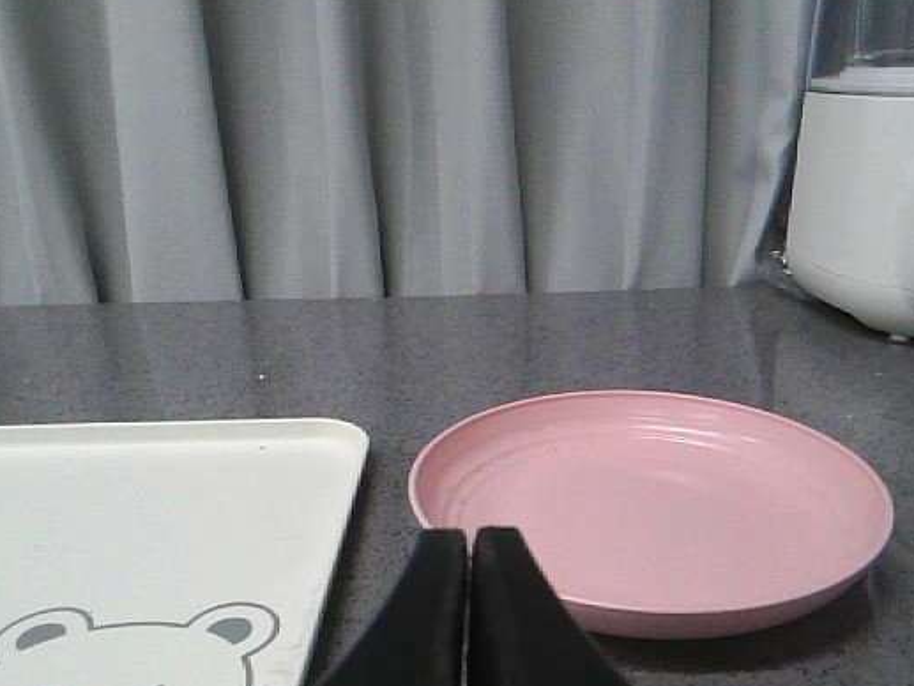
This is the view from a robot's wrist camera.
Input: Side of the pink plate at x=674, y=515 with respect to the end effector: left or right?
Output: Right.
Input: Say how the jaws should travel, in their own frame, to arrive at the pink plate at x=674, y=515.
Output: Right by 9.3 centimeters, down by 12.8 centimeters and forward by 23.9 centimeters.
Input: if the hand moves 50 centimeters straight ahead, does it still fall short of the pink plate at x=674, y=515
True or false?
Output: False.
